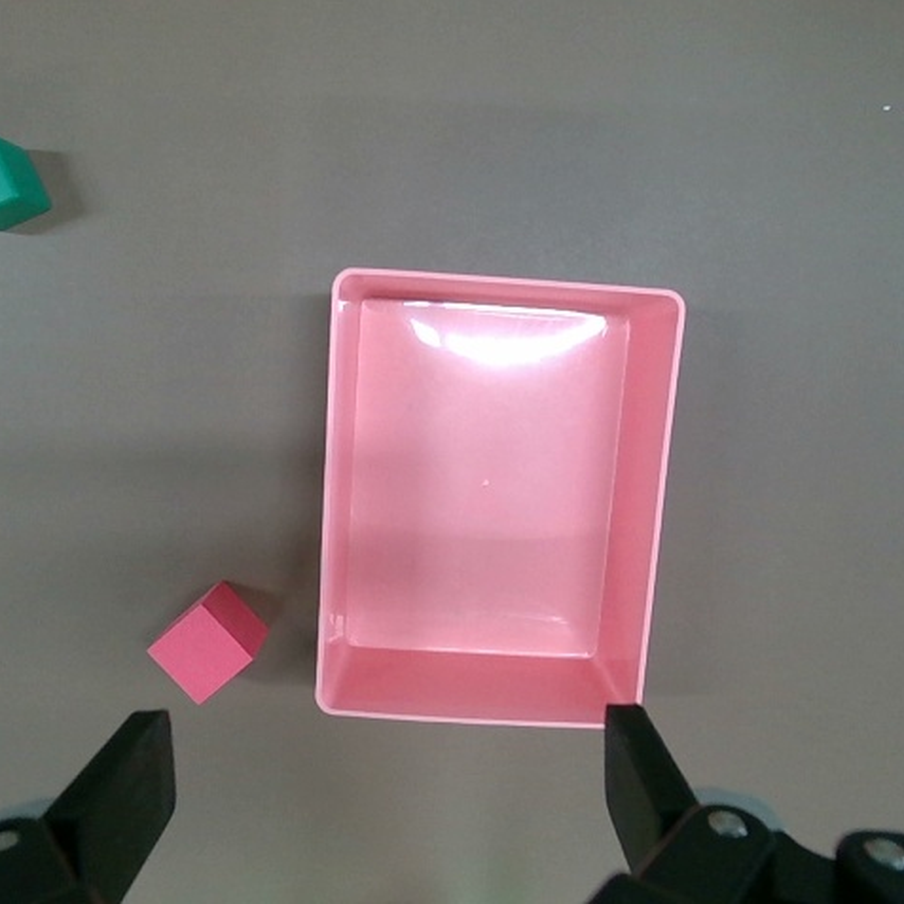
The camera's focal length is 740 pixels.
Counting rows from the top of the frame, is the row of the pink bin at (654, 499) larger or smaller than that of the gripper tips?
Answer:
smaller
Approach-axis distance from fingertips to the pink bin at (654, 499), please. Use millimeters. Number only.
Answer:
363
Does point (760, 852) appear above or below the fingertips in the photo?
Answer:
below
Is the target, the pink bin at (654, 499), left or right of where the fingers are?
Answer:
right
